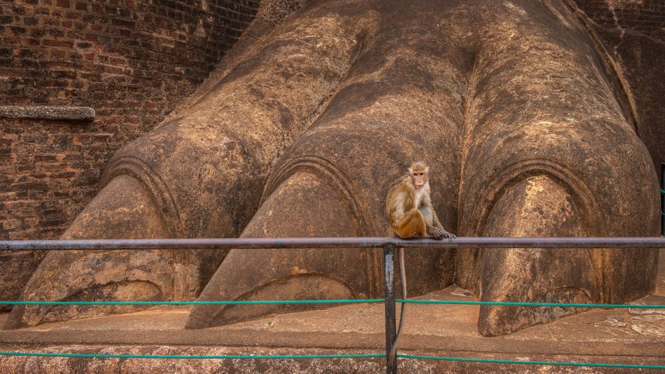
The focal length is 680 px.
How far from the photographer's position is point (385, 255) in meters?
3.20

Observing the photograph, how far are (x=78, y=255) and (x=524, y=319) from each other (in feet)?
11.3

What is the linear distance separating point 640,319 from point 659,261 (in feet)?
7.16

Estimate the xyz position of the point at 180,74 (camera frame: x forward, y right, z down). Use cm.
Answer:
(774, -172, -127)

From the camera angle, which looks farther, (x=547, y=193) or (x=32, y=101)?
(x=32, y=101)

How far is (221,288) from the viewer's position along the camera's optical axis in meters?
5.03

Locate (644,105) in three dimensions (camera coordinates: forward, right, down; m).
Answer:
(8.56, 3.92, -1.02)

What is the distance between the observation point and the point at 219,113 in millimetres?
6773

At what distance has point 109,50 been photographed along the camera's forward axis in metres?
6.89

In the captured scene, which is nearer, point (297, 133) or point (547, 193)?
point (547, 193)

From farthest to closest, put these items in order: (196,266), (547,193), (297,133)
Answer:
(297,133), (196,266), (547,193)

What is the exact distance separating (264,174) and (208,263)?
105cm

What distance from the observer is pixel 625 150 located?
5258 mm

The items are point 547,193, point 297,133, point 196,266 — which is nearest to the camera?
point 547,193

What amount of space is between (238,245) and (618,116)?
4.02 m

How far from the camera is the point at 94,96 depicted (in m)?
6.79

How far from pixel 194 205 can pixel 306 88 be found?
2.08 m

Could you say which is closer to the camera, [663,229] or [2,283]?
[2,283]

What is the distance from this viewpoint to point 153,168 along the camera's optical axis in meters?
5.98

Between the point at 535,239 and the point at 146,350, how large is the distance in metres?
2.63

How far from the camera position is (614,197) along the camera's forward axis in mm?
5004

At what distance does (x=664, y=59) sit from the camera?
8852 mm

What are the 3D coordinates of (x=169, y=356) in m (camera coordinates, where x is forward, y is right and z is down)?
(4.03, -0.96, 1.00)
